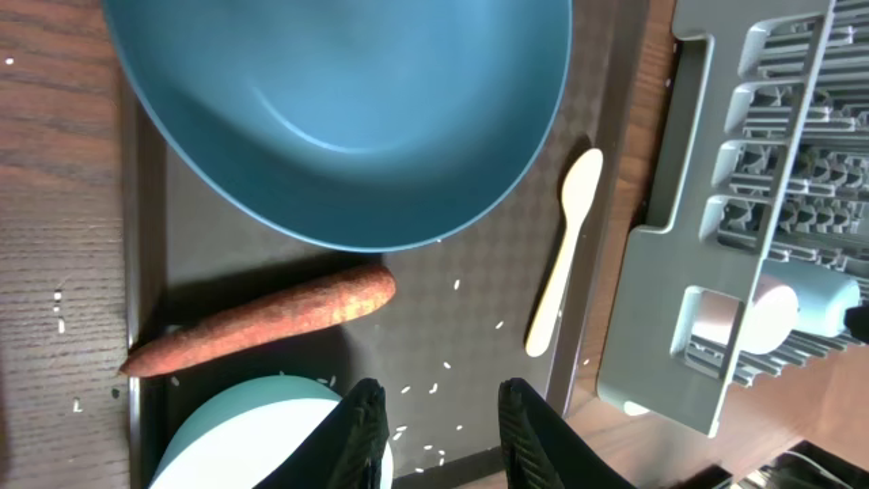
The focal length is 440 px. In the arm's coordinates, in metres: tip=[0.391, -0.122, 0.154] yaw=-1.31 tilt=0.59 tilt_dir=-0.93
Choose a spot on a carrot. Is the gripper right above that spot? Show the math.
Carrot: at (323, 303)
Where the gripper would land: (274, 243)
Offset right in the picture ≈ 0.018 m
Offset up in the picture ≈ -0.027 m
Picture right, in the arm's axes = (cos(yaw), sin(yaw)) = (cos(-1.31), sin(-1.31)) = (0.258, -0.966)
Picture up, in the arm's axes = (-sin(yaw), cos(yaw)) = (0.966, 0.258)
Move = offset right · picture right + offset up · picture up = 0.018 · (0.258, -0.966) + (-0.027) · (0.966, 0.258) = (-0.021, -0.024) m
Target = tip + move = (0.391, -0.122) + (-0.021, -0.024) = (0.370, -0.146) m
Length of the move = √((-0.021)² + (-0.024)²) = 0.032 m
Lined up (within 0.02 m)? 0.032 ≥ 0.02, so no
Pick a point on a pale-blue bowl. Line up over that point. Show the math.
Pale-blue bowl: at (355, 110)
Where the gripper would land: (274, 243)
Offset right in the picture ≈ 0.046 m
Offset up in the picture ≈ 0.066 m
Picture right, in the arm's axes = (cos(yaw), sin(yaw)) = (cos(-1.31), sin(-1.31)) = (0.258, -0.966)
Picture up, in the arm's axes = (-sin(yaw), cos(yaw)) = (0.966, 0.258)
Move = offset right · picture right + offset up · picture up = 0.046 · (0.258, -0.966) + 0.066 · (0.966, 0.258) = (0.076, -0.027) m
Target = tip + move = (0.391, -0.122) + (0.076, -0.027) = (0.467, -0.149) m
Length of the move = √(0.076² + (-0.027)²) = 0.081 m
Lined up already (within 0.02 m)? 0.081 ≥ 0.02, so no
